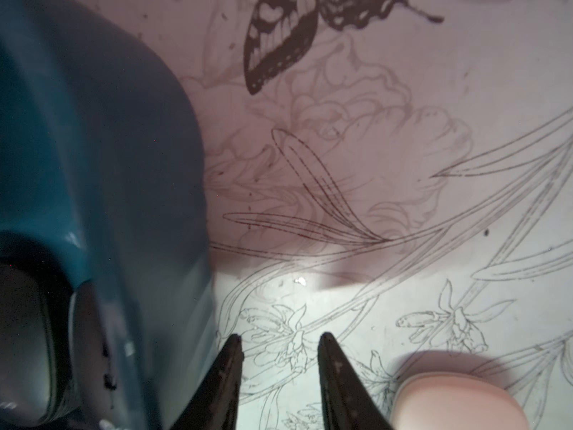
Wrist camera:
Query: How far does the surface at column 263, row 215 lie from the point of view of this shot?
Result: 10.7 centimeters
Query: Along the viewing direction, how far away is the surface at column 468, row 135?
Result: 8.8 centimeters
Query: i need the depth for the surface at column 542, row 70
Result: 7.9 centimeters
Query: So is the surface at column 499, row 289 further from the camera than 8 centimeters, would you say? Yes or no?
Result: yes
